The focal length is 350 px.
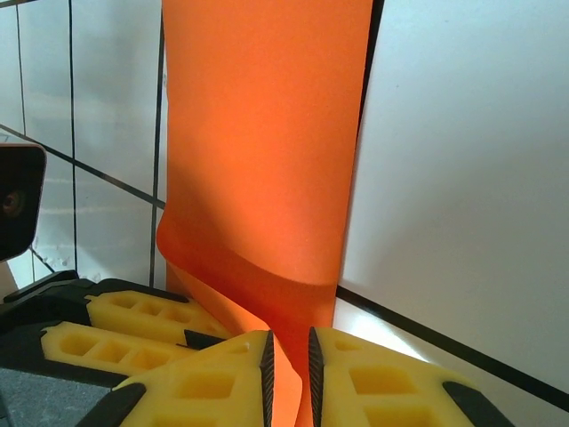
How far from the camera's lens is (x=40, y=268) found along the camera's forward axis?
30.6cm

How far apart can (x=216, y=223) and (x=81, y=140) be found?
0.14 metres

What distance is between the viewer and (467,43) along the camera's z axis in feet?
0.26

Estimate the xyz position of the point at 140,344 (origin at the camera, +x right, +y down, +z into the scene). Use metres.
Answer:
(-0.047, 0.042, 0.115)

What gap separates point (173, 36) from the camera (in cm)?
14.4

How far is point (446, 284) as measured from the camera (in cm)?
8.8

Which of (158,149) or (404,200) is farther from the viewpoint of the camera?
(158,149)

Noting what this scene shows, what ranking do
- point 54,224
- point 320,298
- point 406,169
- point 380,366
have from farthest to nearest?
point 54,224, point 320,298, point 406,169, point 380,366

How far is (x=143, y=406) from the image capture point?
58 millimetres

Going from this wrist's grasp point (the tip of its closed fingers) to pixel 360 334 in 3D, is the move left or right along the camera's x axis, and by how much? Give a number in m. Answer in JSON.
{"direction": "right", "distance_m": 0.021}

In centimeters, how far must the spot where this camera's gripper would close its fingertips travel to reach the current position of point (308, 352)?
2.7

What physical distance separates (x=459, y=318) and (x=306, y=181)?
57mm

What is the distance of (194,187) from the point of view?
5.77 inches

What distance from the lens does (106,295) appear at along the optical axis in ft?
0.47

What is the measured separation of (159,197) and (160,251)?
26 mm

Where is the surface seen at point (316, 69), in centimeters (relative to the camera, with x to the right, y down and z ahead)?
(1.0, -4.3, 10.3)

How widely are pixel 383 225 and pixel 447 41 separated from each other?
0.155 feet

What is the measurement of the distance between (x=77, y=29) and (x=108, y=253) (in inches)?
5.19

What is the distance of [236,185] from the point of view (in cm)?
13.0

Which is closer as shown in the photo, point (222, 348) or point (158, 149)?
point (222, 348)

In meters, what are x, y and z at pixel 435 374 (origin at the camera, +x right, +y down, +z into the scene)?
(0.028, 0.030, 0.065)

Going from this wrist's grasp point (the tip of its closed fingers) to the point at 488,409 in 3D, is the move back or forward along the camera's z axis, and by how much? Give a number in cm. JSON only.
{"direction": "back", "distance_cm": 3.7}

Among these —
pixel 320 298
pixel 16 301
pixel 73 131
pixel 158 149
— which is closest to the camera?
pixel 320 298

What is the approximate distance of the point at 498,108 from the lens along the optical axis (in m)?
0.08

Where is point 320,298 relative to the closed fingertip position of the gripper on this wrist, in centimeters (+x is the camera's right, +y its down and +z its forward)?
(0.9, -0.9, 1.9)

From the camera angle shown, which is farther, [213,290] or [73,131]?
[73,131]

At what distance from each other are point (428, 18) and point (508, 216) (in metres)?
0.05
